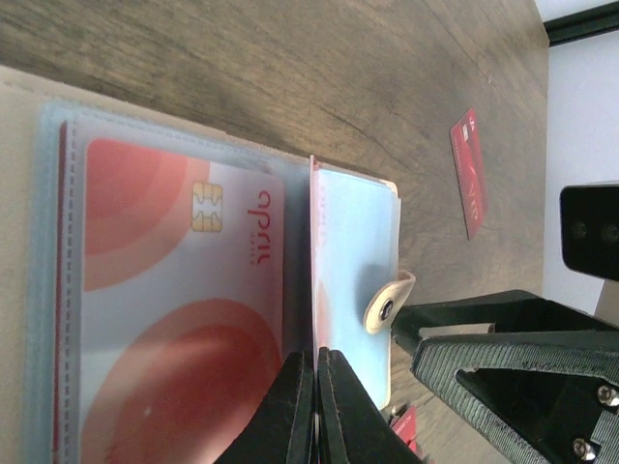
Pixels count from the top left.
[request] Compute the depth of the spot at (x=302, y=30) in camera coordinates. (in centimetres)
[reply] About 13.2 centimeters.
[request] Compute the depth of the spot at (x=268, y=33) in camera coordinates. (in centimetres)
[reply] About 12.0 centimeters.
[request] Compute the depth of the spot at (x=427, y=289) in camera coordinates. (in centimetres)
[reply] About 22.3 centimeters.
